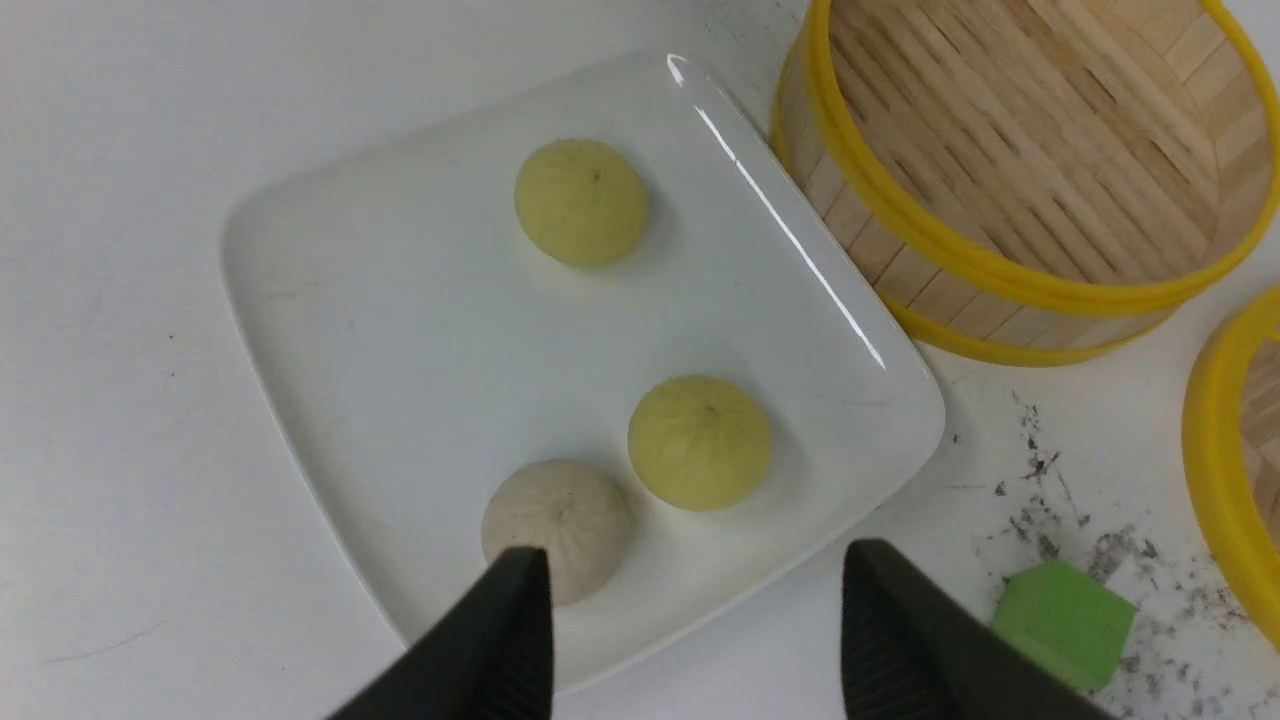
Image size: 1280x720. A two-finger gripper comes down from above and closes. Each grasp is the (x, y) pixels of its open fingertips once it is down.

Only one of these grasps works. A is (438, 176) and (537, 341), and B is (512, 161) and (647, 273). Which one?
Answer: B

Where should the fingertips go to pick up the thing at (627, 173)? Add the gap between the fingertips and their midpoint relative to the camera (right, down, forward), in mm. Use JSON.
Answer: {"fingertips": [[490, 206], [668, 228]], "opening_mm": 77, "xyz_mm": [-34, -69, 393]}

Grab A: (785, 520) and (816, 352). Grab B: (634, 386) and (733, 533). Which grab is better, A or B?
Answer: B

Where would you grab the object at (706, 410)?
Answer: [[610, 401], [781, 498]]

